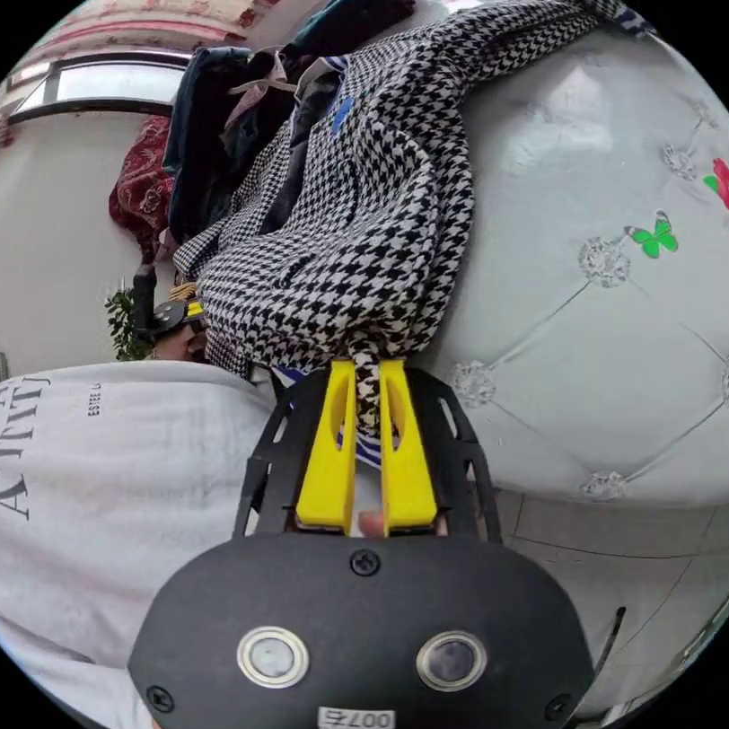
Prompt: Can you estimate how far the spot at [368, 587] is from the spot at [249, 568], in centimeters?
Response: About 3 cm, straight-line.

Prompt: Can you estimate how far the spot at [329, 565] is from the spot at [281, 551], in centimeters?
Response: About 1 cm, straight-line.

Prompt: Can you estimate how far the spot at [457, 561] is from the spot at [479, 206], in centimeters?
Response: About 16 cm, straight-line.

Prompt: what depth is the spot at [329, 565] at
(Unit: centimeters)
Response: It's 4 cm away.

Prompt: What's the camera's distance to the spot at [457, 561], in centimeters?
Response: Close to 4 cm.

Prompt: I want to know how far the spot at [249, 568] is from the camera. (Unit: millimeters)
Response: It's about 40 mm away.

